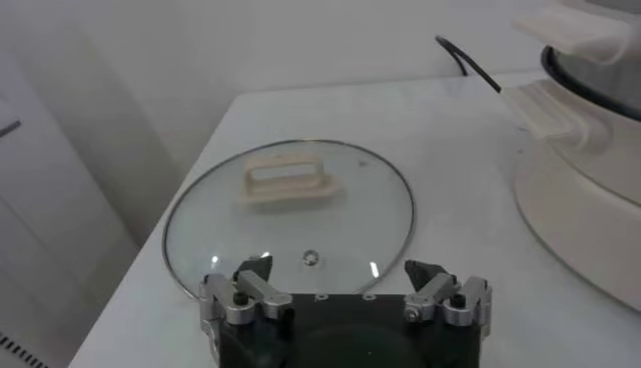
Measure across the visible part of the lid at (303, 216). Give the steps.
Physical size ~ 27.5 cm
Endpoints: (167, 220), (414, 214)
Size in the image = sqrt((414 - 167)**2 + (220 - 214)**2) = 247 px
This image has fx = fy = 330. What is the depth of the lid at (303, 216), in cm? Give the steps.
Depth = focal length * physical size / size in the image = 330 * 27.5 / 247 = 36.7 cm
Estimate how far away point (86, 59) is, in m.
0.616
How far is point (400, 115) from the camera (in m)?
0.531
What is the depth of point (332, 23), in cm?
57.8
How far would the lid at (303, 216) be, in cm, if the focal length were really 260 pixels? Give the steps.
Depth = focal length * physical size / size in the image = 260 * 27.5 / 247 = 28.9 cm
